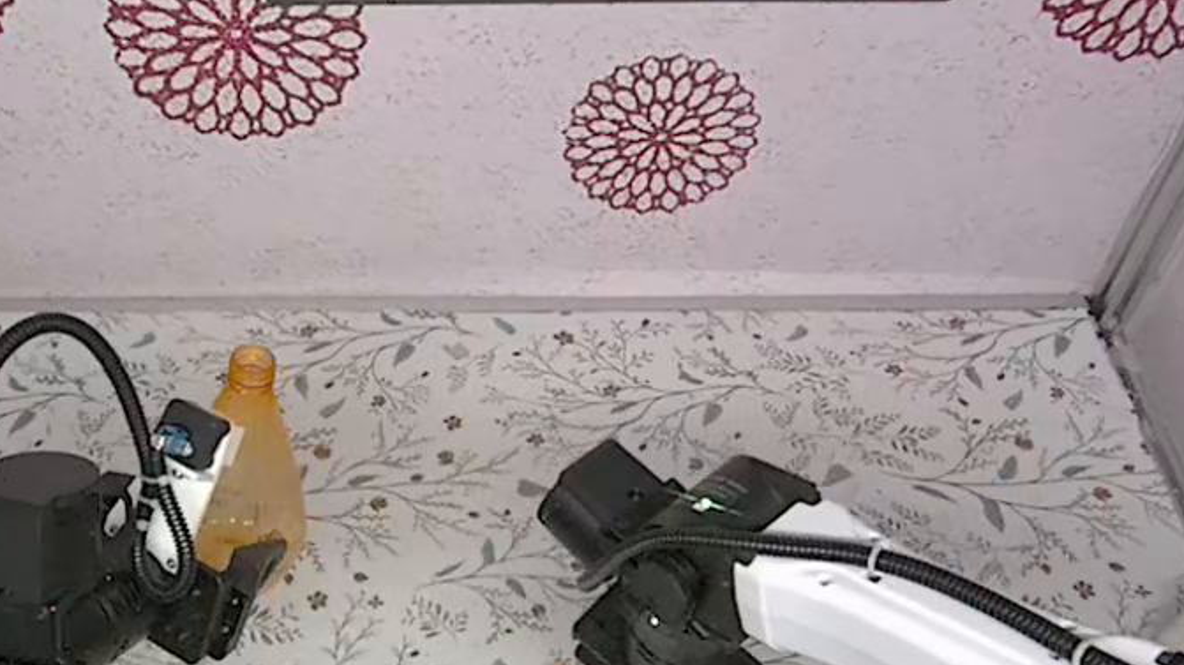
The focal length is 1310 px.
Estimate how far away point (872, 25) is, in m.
1.063
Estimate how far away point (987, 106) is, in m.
1.127
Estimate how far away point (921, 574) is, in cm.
57.2
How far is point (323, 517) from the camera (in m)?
1.090
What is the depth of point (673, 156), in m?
1.168
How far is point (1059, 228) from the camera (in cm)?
123.7
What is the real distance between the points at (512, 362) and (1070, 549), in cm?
49.1
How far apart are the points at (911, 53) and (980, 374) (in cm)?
29.9
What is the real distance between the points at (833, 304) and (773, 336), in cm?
7.5
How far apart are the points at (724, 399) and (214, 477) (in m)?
0.583
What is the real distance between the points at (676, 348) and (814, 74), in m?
0.266
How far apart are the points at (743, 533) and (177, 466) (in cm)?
30.1
